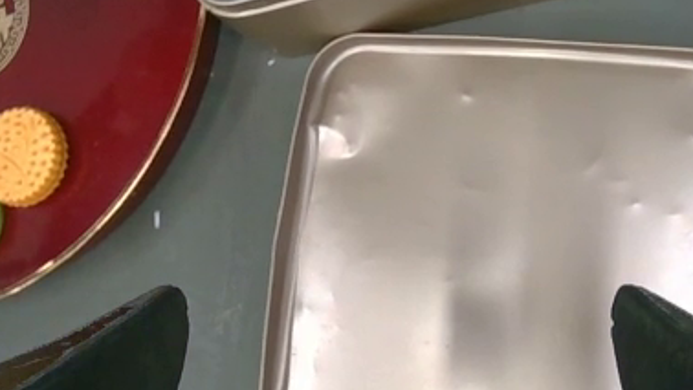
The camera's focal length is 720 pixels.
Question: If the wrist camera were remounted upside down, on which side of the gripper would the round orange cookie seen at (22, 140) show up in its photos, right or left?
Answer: Right

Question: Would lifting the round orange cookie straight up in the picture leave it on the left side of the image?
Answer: Yes

